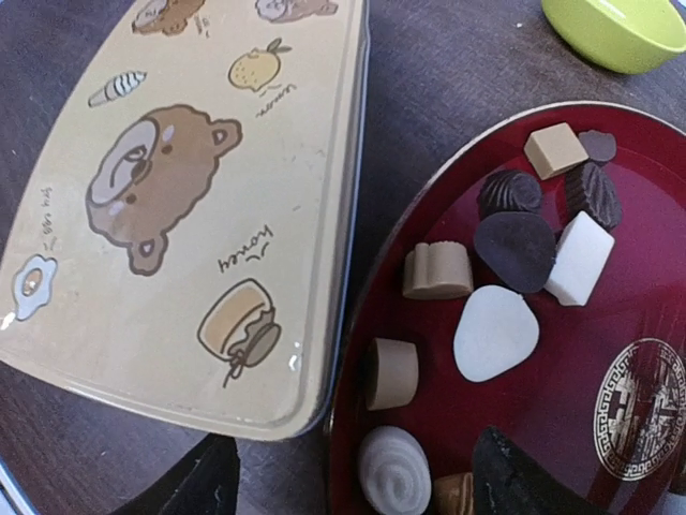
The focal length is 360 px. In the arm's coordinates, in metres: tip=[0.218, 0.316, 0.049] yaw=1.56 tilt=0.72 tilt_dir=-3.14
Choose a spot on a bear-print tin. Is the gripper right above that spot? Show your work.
Bear-print tin: pixel (175, 268)
Spot straight below the gripper: (355, 434)
Offset right in the image ~ -0.045 m
Offset up in the image ~ 0.048 m
Image right, in the arm's axes = (cos(yaw), sin(yaw)) = (cos(1.56), sin(1.56)) = (0.011, 1.000)
Image up, in the arm's axes = (-sin(yaw), cos(yaw)) = (-1.000, 0.011)
Move = offset right * image right + offset up * image up = -0.045 * (0.011, 1.000) + 0.048 * (-1.000, 0.011) = (-0.048, -0.044) m
Goal = tip + move = (0.218, 0.316) + (-0.048, -0.044) = (0.170, 0.272) m
Length of the move = sqrt((-0.048)**2 + (-0.044)**2) = 0.065 m
Lined up (within 0.02 m)? 0.065 >= 0.02, so no
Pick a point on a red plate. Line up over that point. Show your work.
Red plate: pixel (541, 402)
Spot straight below the gripper: (355, 434)
Offset right in the image ~ 0.077 m
Offset up in the image ~ 0.003 m
Image right, in the arm's axes = (cos(yaw), sin(yaw)) = (cos(1.56), sin(1.56)) = (0.011, 1.000)
Image up, in the arm's axes = (-sin(yaw), cos(yaw)) = (-1.000, 0.011)
Move = offset right * image right + offset up * image up = 0.077 * (0.011, 1.000) + 0.003 * (-1.000, 0.011) = (-0.002, 0.077) m
Goal = tip + move = (0.218, 0.316) + (-0.002, 0.077) = (0.216, 0.393) m
Length of the move = sqrt((-0.002)**2 + 0.077**2) = 0.077 m
Already lined up (within 0.02 m)? 0.077 >= 0.02, so no
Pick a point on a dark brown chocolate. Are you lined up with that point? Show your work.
Dark brown chocolate: pixel (508, 190)
Spot straight below the gripper: (355, 434)
Offset right in the image ~ 0.063 m
Offset up in the image ~ 0.088 m
Image right, in the arm's axes = (cos(yaw), sin(yaw)) = (cos(1.56), sin(1.56)) = (0.011, 1.000)
Image up, in the arm's axes = (-sin(yaw), cos(yaw)) = (-1.000, 0.011)
Move = offset right * image right + offset up * image up = 0.063 * (0.011, 1.000) + 0.088 * (-1.000, 0.011) = (-0.087, 0.064) m
Goal = tip + move = (0.218, 0.316) + (-0.087, 0.064) = (0.131, 0.380) m
Length of the move = sqrt((-0.087)**2 + 0.064**2) = 0.108 m
Lined up (within 0.02 m)? 0.108 >= 0.02, so no
